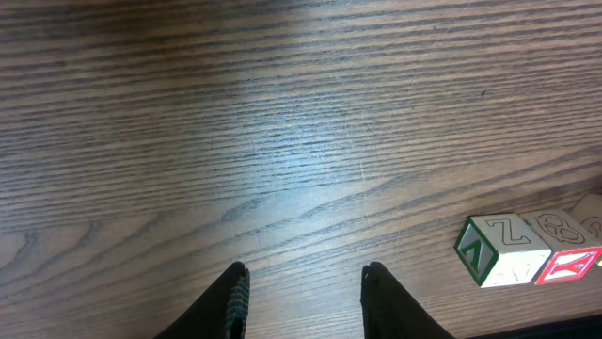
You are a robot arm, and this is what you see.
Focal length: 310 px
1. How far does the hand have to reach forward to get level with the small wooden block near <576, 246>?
6 cm.
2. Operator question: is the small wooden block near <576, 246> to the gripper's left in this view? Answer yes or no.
No.
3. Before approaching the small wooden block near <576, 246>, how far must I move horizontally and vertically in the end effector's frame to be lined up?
15 cm right and 4 cm down.
